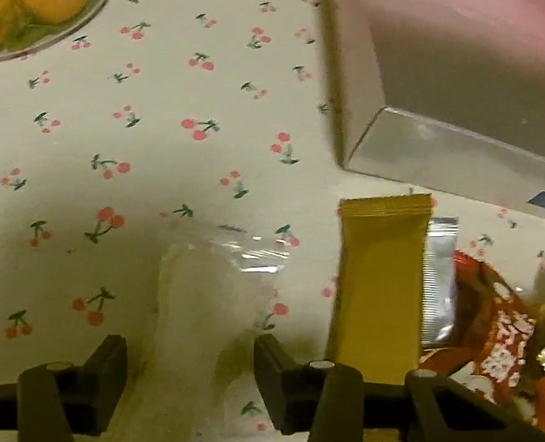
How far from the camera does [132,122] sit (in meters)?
0.208

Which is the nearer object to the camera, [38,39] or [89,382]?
[89,382]

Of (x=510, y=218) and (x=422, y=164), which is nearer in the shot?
(x=422, y=164)

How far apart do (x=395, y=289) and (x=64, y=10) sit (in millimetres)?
213

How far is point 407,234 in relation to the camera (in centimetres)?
19.0

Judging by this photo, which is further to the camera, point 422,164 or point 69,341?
point 422,164

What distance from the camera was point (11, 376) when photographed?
14.5cm

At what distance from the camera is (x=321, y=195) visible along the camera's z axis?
0.213 meters

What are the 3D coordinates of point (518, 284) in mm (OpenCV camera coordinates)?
(129, 31, 215)

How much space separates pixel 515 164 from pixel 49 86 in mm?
232

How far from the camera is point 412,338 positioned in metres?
0.168

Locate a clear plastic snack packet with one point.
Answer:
(213, 307)

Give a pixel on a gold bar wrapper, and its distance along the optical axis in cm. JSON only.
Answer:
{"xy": [379, 282], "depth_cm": 18.3}

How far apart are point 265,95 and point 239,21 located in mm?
60

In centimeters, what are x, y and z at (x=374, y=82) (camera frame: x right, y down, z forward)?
(4.5, -5.9, 19.1)

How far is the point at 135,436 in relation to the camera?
0.485ft

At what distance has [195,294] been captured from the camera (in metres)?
0.178

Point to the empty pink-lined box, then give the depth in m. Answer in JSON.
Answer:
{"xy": [475, 82], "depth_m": 0.282}

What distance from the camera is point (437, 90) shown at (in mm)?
265

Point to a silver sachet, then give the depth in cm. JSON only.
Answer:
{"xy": [438, 288], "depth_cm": 18.8}

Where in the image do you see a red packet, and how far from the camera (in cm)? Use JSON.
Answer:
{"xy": [494, 332], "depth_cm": 16.3}

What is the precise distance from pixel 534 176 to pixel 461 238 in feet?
0.169
